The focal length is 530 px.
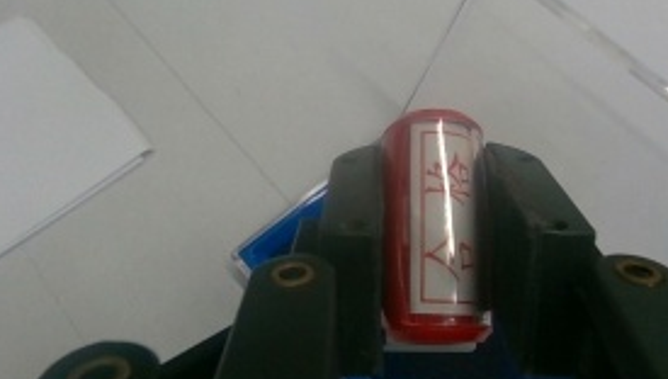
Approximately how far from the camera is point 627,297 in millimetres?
60

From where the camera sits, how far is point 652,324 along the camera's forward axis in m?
0.056

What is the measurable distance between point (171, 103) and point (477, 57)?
149 mm

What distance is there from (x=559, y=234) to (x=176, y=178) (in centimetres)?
19.2

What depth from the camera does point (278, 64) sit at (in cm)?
25.7

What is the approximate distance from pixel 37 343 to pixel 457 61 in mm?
214

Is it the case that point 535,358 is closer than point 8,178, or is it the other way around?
point 535,358

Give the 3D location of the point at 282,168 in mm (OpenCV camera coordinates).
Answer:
(-22, -9, 235)

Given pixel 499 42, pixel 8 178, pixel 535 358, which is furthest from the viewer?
pixel 499 42

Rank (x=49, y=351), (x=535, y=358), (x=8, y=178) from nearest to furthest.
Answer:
(x=535, y=358) → (x=49, y=351) → (x=8, y=178)

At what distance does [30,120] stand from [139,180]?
59 millimetres

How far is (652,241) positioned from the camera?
219 millimetres

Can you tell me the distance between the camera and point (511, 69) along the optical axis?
255mm

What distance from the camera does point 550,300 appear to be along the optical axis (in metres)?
0.070

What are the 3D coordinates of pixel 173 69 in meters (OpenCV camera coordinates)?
(-0.075, -0.058, 0.256)

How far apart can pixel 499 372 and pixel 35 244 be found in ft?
0.609

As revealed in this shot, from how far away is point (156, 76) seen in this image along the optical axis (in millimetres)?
255

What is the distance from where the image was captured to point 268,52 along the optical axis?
0.855 ft

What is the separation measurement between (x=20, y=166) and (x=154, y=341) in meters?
0.097

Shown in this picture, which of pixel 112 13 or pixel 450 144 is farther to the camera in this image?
pixel 112 13

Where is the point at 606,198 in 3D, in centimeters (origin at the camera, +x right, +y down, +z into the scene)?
(12.2, 0.4, 22.7)

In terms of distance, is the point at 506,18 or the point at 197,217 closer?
the point at 197,217

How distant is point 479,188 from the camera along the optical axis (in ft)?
0.296
